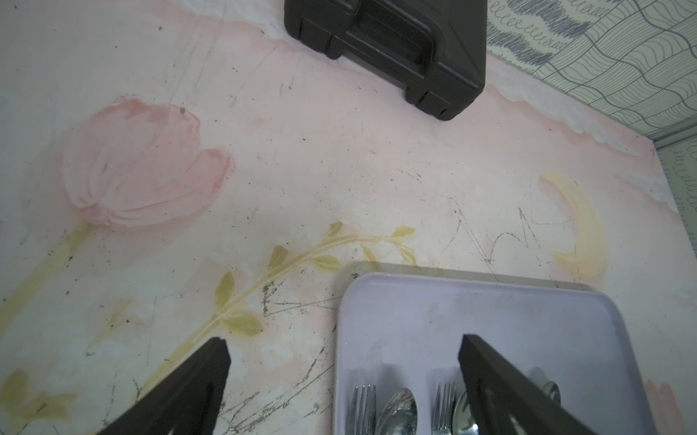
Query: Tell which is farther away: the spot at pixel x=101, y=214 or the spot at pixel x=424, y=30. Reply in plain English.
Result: the spot at pixel x=424, y=30
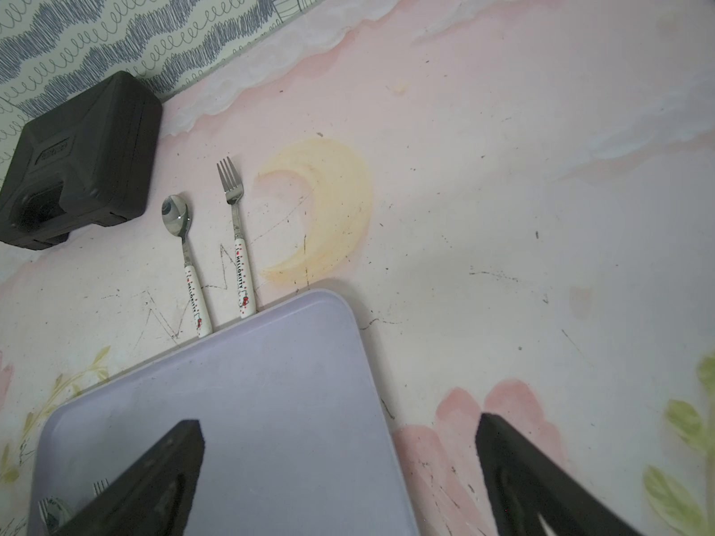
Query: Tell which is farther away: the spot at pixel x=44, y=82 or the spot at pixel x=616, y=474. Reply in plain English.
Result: the spot at pixel x=44, y=82
